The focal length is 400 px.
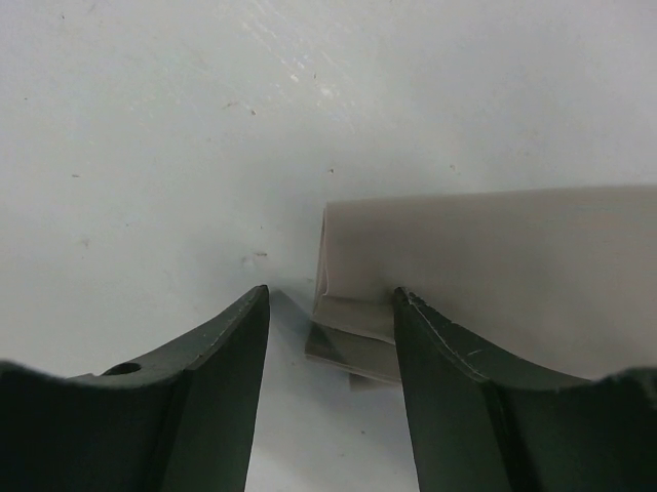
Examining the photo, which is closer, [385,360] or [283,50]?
[283,50]

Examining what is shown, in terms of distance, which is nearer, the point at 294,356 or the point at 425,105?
the point at 425,105

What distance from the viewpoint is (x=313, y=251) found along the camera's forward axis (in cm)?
15.0

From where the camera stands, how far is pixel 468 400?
6.4 cm

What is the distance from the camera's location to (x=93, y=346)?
0.520 feet

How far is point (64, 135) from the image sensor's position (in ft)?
0.45

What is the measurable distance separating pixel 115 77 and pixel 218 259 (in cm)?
7.1

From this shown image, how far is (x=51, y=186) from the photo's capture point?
0.14 meters

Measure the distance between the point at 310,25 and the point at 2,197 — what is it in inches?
4.91

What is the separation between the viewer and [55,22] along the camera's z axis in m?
0.13

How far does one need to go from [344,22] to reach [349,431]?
15.7cm

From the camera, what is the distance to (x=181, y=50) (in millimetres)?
132

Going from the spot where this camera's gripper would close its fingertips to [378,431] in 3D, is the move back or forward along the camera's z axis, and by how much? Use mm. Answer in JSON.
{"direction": "forward", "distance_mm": 21}

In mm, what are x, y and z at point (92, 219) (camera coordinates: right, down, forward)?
(-88, -11, 145)

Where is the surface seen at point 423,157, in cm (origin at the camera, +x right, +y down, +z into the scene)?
(3.2, -3.2, 14.2)

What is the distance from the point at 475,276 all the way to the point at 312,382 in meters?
0.08

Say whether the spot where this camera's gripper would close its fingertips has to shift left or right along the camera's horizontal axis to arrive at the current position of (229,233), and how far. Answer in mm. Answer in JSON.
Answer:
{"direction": "left", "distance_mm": 37}

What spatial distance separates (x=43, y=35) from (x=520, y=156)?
166mm

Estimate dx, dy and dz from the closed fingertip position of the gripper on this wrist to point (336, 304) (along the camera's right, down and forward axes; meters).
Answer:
(0.002, 0.005, 0.004)

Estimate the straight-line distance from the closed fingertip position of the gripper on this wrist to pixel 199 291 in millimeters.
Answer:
50

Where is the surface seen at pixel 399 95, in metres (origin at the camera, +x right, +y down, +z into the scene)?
(0.023, -0.052, 0.136)

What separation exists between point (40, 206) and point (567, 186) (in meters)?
0.19

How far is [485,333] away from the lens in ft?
0.51

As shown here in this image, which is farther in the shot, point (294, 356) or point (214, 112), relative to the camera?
point (294, 356)

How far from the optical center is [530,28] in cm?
13.1
